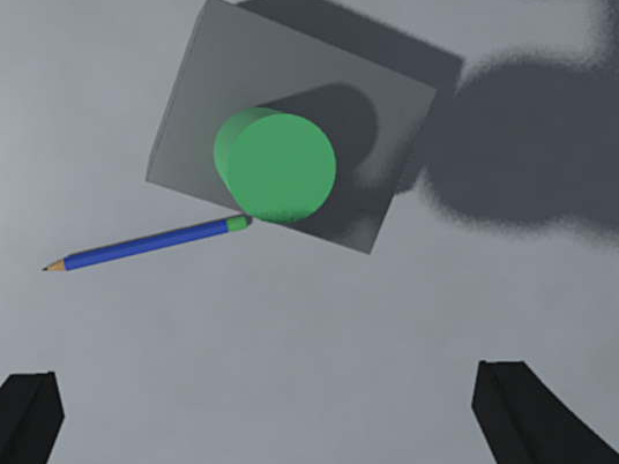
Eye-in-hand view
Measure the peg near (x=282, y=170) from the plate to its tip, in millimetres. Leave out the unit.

44

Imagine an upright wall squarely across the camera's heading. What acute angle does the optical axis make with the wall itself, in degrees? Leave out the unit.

21

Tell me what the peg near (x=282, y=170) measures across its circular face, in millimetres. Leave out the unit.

33

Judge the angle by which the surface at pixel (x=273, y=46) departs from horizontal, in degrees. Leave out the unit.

0

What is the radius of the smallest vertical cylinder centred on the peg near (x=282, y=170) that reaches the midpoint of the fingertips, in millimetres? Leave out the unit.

36

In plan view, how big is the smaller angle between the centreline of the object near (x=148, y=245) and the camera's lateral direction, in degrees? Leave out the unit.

10

